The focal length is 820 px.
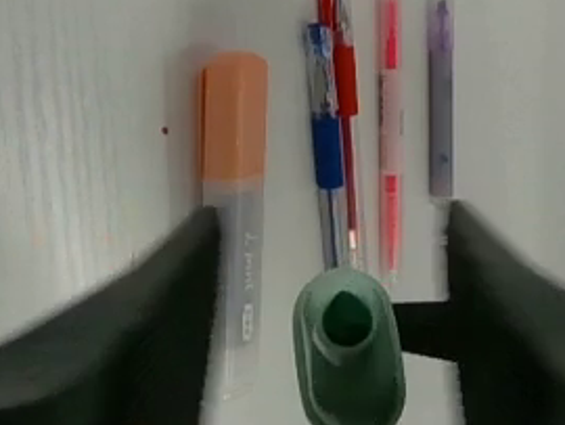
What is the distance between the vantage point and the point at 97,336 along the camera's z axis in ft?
0.30

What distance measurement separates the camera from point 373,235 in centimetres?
38.0

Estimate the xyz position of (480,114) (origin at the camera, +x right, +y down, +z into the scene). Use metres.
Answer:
(0.115, -0.057, 0.468)

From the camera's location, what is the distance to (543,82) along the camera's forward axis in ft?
1.80

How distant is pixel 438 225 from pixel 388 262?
5.8cm

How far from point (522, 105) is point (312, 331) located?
1.387 feet

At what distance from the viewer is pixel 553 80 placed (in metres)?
0.57

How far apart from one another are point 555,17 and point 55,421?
0.56 metres

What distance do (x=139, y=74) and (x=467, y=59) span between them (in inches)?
9.74

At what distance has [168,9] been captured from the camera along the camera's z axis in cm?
26.0

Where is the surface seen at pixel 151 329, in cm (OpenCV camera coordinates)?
(-1.5, 1.4, 10.0)

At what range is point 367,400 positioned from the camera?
0.458 ft

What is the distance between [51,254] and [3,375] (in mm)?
160

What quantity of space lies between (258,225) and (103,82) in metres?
0.07

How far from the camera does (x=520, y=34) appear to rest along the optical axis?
1.666 feet

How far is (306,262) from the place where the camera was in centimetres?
33.9

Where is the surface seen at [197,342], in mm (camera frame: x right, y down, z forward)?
(-13, 20, 131)

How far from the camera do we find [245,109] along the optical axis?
271mm
